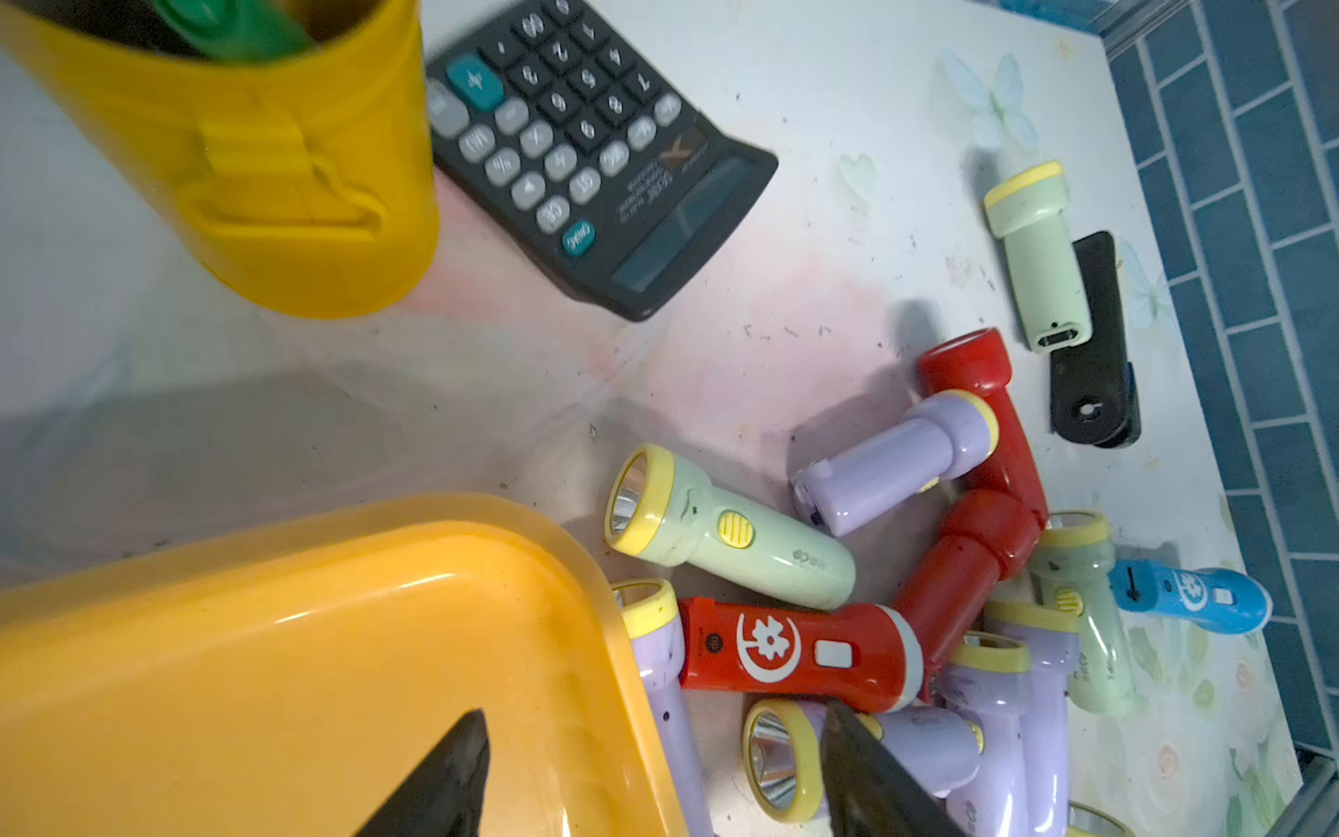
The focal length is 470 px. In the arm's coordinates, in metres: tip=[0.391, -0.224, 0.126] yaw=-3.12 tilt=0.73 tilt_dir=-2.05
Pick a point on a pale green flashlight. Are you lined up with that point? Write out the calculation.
Pale green flashlight: at (671, 518)
Where the gripper would land if lowered vertically: (584, 649)
Gap right in the image ≈ 0.041 m
Gap up in the image ≈ 0.038 m
Image right, in the arm's axes = (cos(yaw), sin(yaw)) = (cos(-3.12), sin(-3.12)) = (-1.000, -0.022)
Image up, in the arm's axes = (-sin(yaw), cos(yaw)) = (0.022, -1.000)
Move = gap right × image right + gap up × image up = 0.041 × (-1.000, -0.022) + 0.038 × (0.022, -1.000) = (-0.040, -0.039) m
Target = tip + move = (0.391, -0.224) + (-0.040, -0.039) = (0.351, -0.263) m
Distance to move = √((-0.040)² + (-0.039)²) = 0.056 m
Lined up (within 0.02 m)? 0.056 ≥ 0.02, so no
